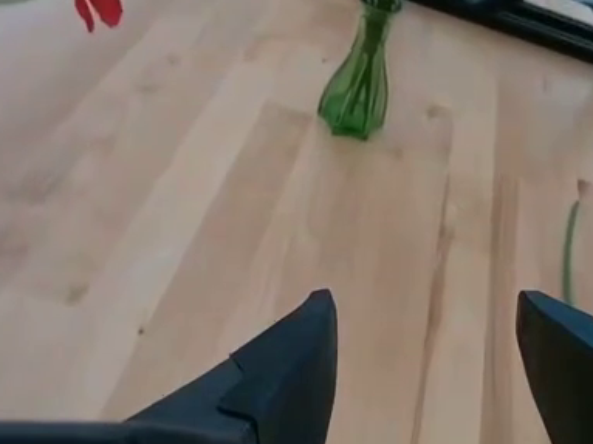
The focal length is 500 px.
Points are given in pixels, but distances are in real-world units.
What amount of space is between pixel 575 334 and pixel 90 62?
1.690 feet

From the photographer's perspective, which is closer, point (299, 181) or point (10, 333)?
point (10, 333)

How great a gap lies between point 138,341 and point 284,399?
0.30m

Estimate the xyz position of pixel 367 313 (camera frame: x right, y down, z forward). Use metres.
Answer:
(0.054, 0.069, 0.372)

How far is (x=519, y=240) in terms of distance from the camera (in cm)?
43.1

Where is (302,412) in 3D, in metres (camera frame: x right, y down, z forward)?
(0.001, 0.030, 0.079)

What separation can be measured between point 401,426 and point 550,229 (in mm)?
245

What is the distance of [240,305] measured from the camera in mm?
366

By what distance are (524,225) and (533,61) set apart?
29.5 centimetres

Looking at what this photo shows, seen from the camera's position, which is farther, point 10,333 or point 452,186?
point 452,186

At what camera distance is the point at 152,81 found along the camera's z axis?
49.8 centimetres

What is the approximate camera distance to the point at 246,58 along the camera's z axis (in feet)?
1.77

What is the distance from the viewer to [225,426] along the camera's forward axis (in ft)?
0.19

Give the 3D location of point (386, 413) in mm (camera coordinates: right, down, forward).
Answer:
(60, 128, 327)

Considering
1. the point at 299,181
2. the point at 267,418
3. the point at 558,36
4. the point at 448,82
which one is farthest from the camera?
the point at 558,36

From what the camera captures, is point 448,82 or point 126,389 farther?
point 448,82

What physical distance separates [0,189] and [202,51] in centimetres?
23.1

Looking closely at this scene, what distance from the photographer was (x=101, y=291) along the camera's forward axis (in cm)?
36.3

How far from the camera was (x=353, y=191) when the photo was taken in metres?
0.44

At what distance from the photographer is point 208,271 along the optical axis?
0.38m

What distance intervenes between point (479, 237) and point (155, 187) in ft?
0.90

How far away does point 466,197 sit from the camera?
1.494 ft

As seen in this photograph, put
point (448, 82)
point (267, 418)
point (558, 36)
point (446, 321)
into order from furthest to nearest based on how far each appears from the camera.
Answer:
point (558, 36), point (448, 82), point (446, 321), point (267, 418)
